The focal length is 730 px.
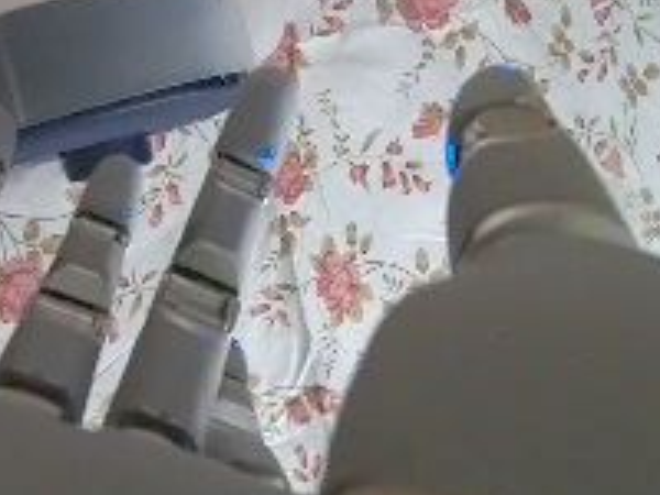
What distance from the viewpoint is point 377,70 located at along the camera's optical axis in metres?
0.810

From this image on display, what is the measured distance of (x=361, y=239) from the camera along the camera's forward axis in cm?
80.9

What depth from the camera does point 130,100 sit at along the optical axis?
28.5cm

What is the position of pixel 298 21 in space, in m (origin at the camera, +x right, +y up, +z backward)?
(-0.039, 0.215, -0.761)

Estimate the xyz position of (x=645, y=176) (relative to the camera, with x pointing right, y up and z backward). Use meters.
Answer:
(0.387, 0.083, -1.014)

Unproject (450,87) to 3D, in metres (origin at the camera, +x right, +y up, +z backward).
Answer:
(0.126, 0.166, -0.858)

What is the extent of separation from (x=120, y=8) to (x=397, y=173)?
1.866ft

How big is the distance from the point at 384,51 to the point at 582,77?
0.929 ft

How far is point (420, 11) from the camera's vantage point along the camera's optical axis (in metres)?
0.836

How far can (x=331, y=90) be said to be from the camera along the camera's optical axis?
783mm

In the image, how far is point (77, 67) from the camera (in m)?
0.274

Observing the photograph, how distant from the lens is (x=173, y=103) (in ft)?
0.977

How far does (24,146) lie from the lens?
11.16 inches

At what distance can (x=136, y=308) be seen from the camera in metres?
0.692
